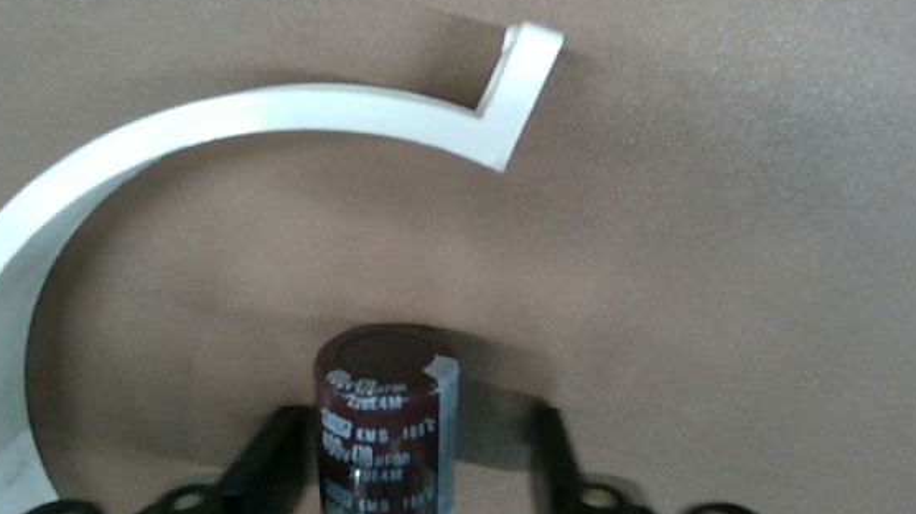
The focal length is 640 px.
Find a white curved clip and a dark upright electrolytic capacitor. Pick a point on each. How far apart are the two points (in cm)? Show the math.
White curved clip: at (254, 122), depth ≈ 10.8 cm
Dark upright electrolytic capacitor: at (386, 468), depth ≈ 12.4 cm
Gap across the image ≈ 6.8 cm
Depth gap = 12.4 − 10.8 = 1.6 cm
Straight-line distance = √(gap across the image² + depth gap²) = √(6.8² + 1.6²) = 7.0 cm
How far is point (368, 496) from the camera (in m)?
0.126
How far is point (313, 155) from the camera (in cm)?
13.4
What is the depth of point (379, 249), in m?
0.141
